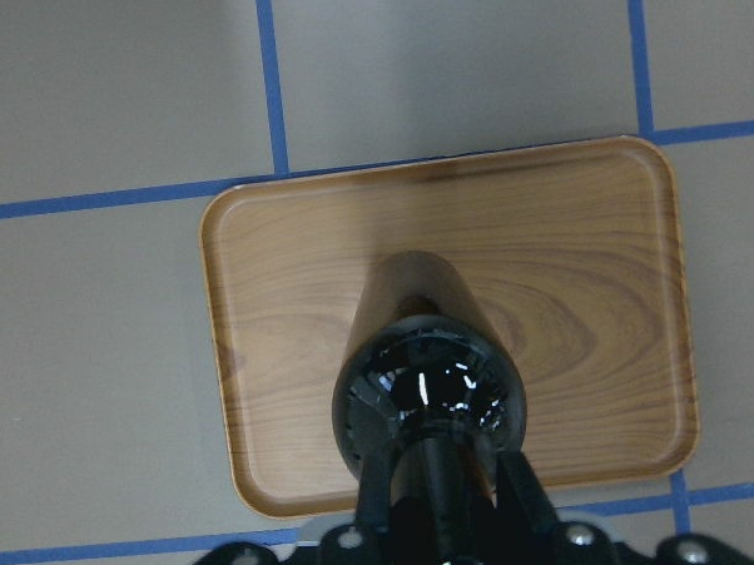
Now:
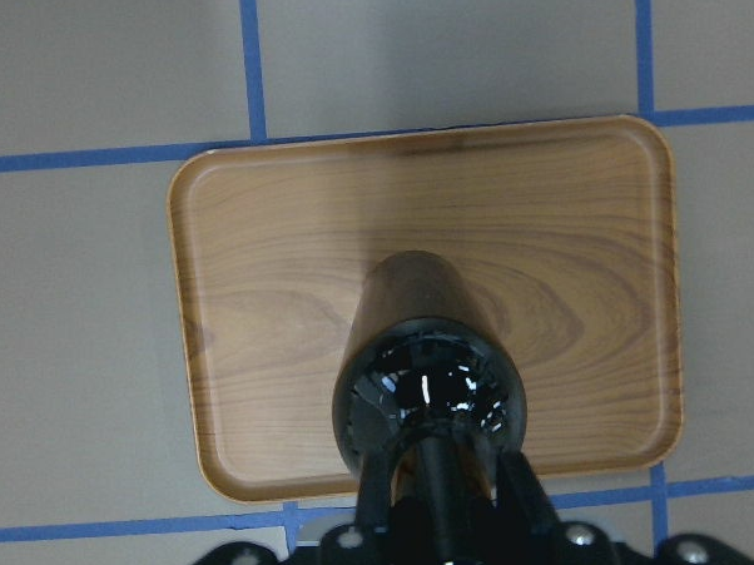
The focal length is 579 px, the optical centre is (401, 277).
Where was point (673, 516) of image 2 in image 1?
[695, 524]
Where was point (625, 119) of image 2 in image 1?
[625, 140]
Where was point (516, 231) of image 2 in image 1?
[527, 249]
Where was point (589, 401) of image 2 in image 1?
[605, 411]
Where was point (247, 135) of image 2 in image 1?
[271, 170]
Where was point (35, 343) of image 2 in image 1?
[79, 371]
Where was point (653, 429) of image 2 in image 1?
[670, 437]
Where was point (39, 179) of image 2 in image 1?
[81, 218]
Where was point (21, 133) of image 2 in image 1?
[65, 177]
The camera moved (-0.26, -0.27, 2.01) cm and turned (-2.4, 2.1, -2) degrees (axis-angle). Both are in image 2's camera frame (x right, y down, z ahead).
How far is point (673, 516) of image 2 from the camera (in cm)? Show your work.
Same point in image 1: (695, 524)
Lens distortion: small
With the camera's turn undone = (695, 524) rotated by (2.4, -2.1, 2) degrees = (656, 501)
Parallax in x = 656 − 673 = -17 px
Pixels from centre = 656 − 401 = 255 px
Depth = (focal length × move right − pixels from centre × move ahead) ÷ parallax = (579 × (-0.26) − 255 × 2.01) ÷ (-17) = (-150.54 − 512.55) ÷ (-17) = -663.09 ÷ (-17) = 39.0 cm
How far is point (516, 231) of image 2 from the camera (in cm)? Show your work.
Same point in image 1: (527, 249)
Lens distortion: small
With the camera's turn undone = (527, 249) rotated by (2.4, -2.1, 2) degrees = (507, 229)
Parallax in x = 507 − 516 = -9 px, too small to triangulate
Depth by eye ≈ 36.8 cm
